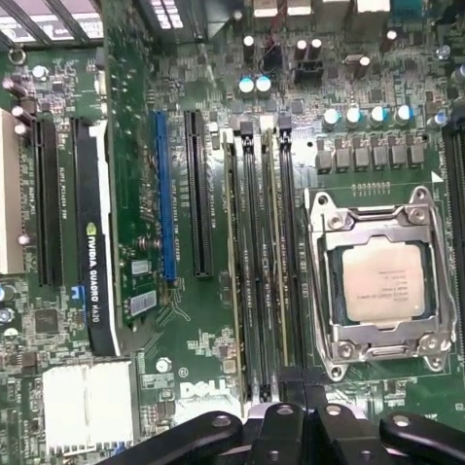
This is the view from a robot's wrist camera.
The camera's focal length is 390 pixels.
If you reflected this image in a mirror held along its bottom edge, would the reflection show the processor to the left or right of the ram?
right
Does a rightward nudge carry the processor away from the centre or toward the centre of the image?
away from the centre
